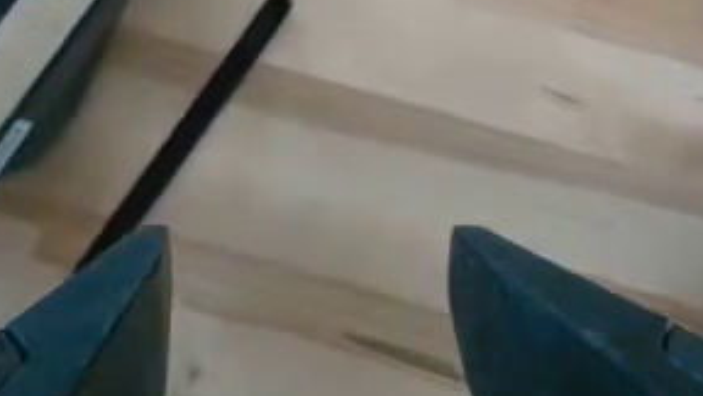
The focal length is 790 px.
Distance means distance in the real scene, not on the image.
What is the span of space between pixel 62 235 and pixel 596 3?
0.228 meters

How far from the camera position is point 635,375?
7.1 centimetres

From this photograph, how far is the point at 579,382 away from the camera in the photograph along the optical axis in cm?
7.9

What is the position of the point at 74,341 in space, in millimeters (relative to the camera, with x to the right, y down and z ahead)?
(-24, 13, 69)

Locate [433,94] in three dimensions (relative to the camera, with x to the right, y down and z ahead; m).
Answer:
(0.031, -0.041, 0.312)

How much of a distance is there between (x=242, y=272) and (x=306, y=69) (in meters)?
0.083

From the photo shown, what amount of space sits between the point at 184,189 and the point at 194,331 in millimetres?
54

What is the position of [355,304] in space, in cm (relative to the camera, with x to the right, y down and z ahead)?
(0.0, 3.9, 30.4)

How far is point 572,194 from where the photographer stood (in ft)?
1.015

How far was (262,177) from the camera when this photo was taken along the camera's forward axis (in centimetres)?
30.8

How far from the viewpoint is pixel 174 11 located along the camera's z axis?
31.3 cm

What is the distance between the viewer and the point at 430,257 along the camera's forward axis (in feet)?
1.006

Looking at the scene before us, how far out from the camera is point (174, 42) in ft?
1.023

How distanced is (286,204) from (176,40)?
0.262 feet

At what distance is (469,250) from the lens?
104mm

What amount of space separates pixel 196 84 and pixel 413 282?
4.48 inches

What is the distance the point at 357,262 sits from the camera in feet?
1.003

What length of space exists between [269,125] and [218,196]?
0.112ft
